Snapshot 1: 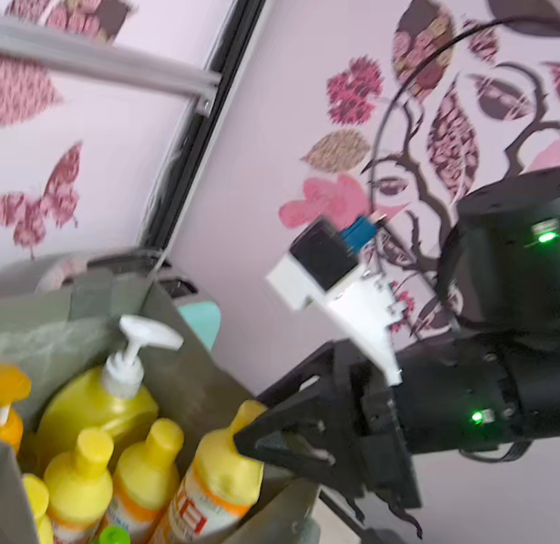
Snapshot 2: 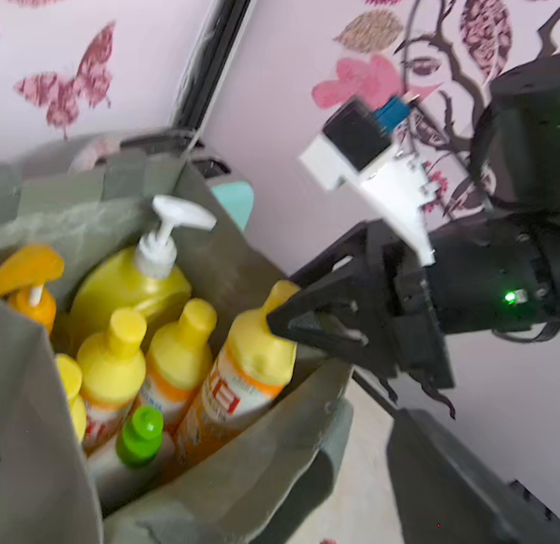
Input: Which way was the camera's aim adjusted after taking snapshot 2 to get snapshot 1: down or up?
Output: up
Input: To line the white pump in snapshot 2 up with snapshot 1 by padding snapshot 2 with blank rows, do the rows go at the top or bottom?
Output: top
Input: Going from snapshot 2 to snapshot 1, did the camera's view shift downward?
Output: no
